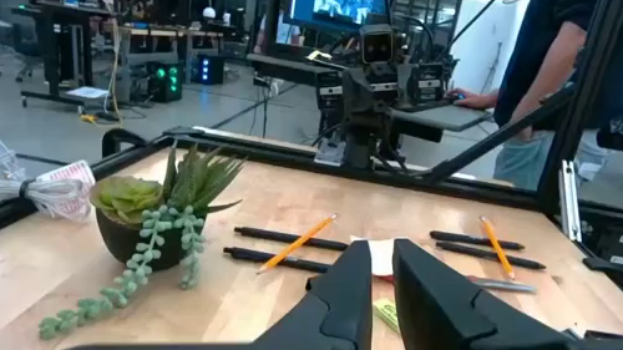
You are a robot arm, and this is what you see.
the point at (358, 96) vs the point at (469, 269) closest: The point at (469, 269)
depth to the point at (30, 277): 37 centimeters
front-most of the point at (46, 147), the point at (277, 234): The point at (277, 234)
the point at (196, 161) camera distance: 40 centimeters
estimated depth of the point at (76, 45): 364 centimeters
